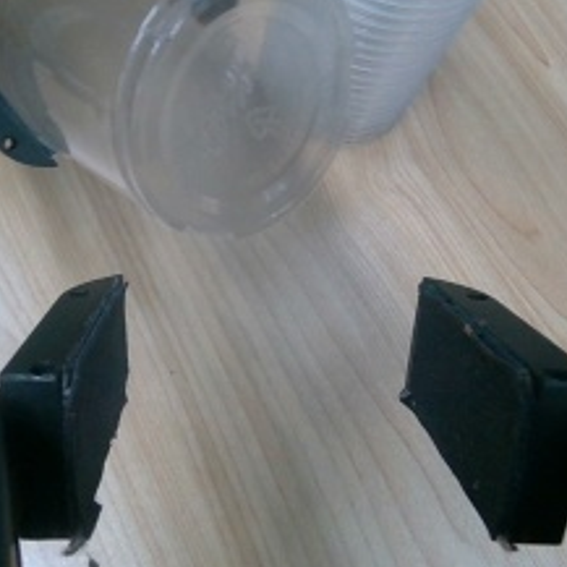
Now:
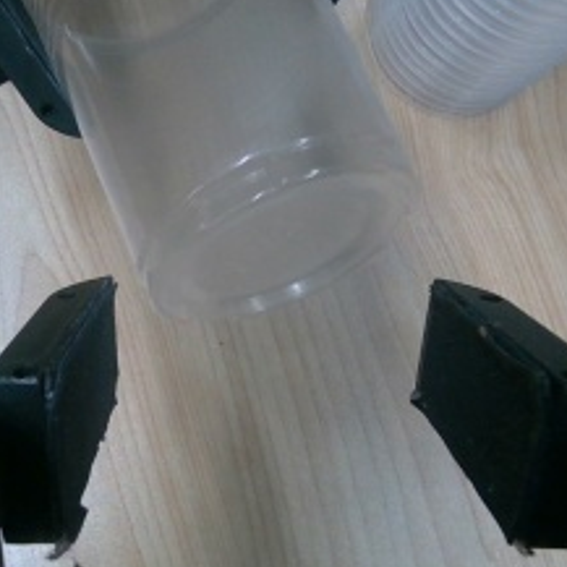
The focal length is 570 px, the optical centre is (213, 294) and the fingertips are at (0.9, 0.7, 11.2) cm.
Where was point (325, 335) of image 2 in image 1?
[267, 352]
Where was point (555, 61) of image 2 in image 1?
[424, 77]
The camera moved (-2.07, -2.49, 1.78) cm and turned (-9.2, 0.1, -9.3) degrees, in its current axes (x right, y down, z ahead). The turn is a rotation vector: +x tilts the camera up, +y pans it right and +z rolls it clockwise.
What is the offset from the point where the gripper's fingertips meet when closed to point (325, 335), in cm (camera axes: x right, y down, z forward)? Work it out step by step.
In image 1: (267, 352)
Lens distortion: small
Without the rotation = (267, 352) rotated by (9.2, -0.1, 9.3) degrees = (263, 268)
Shift in y = 268 − 335 = -67 px
Pixels from centre = 268 − 294 = -26 px
Depth = (focal length × move down − pixels from centre × move ahead) / shift = (570 × (-2.49) − (-26) × 1.78) / (-67) = (-1419.3 − (-46.28)) / (-67) = -1373.02 / (-67) = 20.5 cm
Right of the camera = (x − centre x) × depth / focal length = (325 − 213) × 20.5 / 570 = 4.0 cm
Down from the camera = (y − centre y) × depth / focal length = (335 − 294) × 20.5 / 570 = 1.5 cm
From the fingertips = (right, down, depth) − fingertips = (4.0, 1.5, 20.5) − (0.9, 0.7, 11.2) = (3.1, 0.8, 9.3) cm
Between the fingers? no
